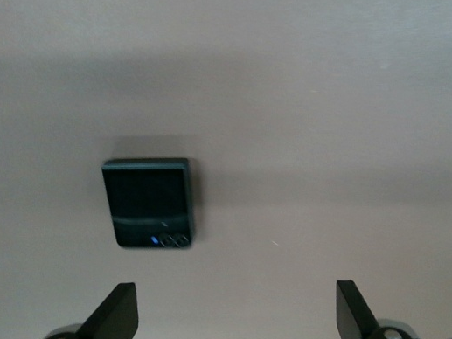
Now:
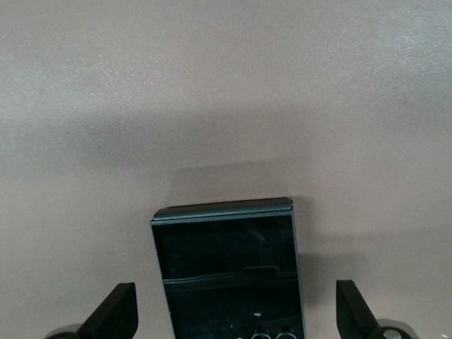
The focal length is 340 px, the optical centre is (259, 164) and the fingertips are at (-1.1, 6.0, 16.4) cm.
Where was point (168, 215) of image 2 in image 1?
[113, 163]
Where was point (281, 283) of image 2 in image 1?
[177, 206]
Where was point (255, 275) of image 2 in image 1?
[163, 201]
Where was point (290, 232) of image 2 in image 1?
[183, 178]
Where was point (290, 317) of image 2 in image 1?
[183, 226]
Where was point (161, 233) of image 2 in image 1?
[109, 175]
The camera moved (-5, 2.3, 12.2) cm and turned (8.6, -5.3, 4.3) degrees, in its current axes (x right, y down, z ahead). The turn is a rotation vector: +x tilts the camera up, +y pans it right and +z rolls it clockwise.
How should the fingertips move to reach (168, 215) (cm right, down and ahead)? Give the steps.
Match in image 1: (113, 163)
Lens distortion: small, but there's too little parallax to triangulate reliably
Depth by eye ≈ 16.0 cm
Right of the camera = (x − centre x) × depth / focal length = (168 − 259) × 16.0 / 340 = -4.3 cm
Down from the camera = (y − centre y) × depth / focal length = (215 − 164) × 16.0 / 340 = 2.4 cm
From the fingertips = (right, down, depth) − fingertips = (-4.3, 2.4, 16.0) − (-1.1, 6.0, 16.4) = (-3.2, -3.6, -0.4) cm
Would the fingertips close on that exact spot? no
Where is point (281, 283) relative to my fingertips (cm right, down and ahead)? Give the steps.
Match in image 1: (177, 206)
Lens distortion: small
Corrected for the turn = (177, 206) rotated by (-8.6, 5.3, -4.3) degrees = (213, 263)
Parallax in x = 213 − 281 = -68 px
Pixels from centre = 213 − 259 = -46 px
Depth = (focal length × move right − pixels from centre × move ahead) / parallax = (340 × (-5) − (-46) × 12.2) / (-68) = (-1700 − (-561.2)) / (-68) = -1138.8 / (-68) = 16.7 cm
Right of the camera = (x − centre x) × depth / focal length = (281 − 259) × 16.7 / 340 = 1.1 cm
Down from the camera = (y − centre y) × depth / focal length = (283 − 164) × 16.7 / 340 = 5.8 cm
From the fingertips = (right, down, depth) − fingertips = (1.1, 5.8, 16.7) − (-1.1, 6.0, 16.4) = (2.2, -0.2, 0.3) cm
Would the fingertips close on that exact spot? maybe
